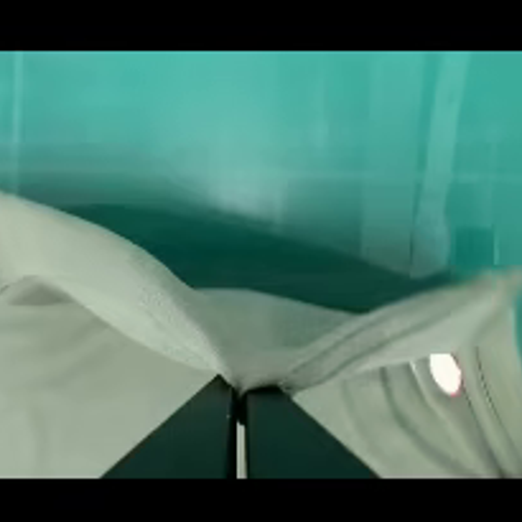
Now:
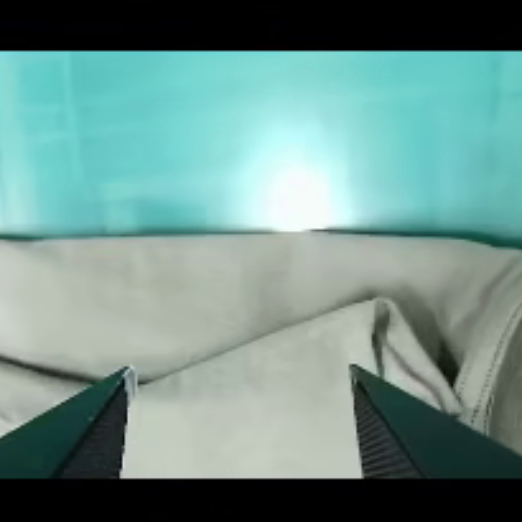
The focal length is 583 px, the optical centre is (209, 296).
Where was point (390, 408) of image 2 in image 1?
on the gripper
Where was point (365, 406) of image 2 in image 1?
on the gripper
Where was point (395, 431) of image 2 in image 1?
on the gripper
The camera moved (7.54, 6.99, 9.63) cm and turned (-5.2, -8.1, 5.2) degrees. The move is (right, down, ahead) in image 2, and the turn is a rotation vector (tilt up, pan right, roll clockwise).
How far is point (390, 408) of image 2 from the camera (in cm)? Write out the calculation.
In image 1: it moves with the camera, so can't triangulate
Estimated depth ≈ 13.4 cm
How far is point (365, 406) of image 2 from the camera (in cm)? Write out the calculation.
In image 1: it moves with the camera, so can't triangulate
Estimated depth ≈ 14.9 cm
